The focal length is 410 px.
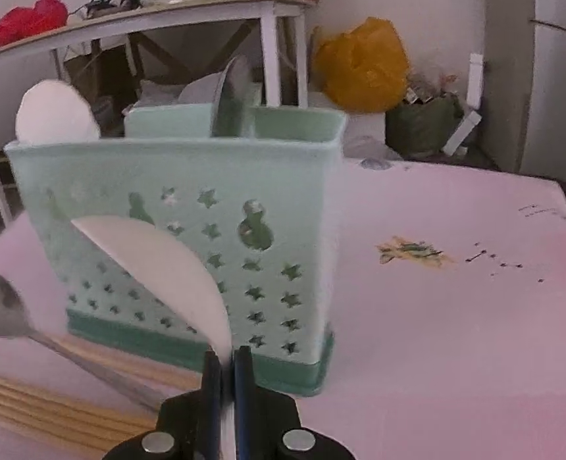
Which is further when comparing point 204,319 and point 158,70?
point 158,70

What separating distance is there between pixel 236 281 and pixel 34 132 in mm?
145

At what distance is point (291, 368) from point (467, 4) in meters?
2.182

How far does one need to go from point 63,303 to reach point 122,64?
2015 millimetres

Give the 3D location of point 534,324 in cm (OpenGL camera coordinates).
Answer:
(20.4, -6.8, -27.4)

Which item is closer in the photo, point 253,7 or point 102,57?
point 253,7

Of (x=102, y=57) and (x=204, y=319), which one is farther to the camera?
(x=102, y=57)

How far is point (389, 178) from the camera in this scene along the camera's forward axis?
19.71 inches

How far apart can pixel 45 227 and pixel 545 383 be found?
346 mm

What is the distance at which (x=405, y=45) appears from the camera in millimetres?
1886

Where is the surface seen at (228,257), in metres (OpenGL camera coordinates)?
(-0.026, -0.013, -0.190)

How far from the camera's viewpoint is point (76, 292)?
0.243 m

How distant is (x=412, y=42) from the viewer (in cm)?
187.2

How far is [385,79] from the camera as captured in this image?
1612 millimetres

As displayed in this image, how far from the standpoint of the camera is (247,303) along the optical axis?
20.3 centimetres

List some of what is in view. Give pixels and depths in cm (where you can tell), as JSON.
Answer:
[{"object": "chopsticks", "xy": [31, 409], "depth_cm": 20.6}, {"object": "pink counter", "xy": [459, 389], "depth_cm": 22.8}, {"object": "white utensil", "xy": [54, 113], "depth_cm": 20.2}, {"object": "white spoon", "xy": [163, 271], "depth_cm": 11.4}, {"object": "mint utensil holder", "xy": [189, 238]}]

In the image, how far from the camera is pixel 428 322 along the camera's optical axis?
0.930ft

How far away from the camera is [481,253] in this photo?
0.358 meters
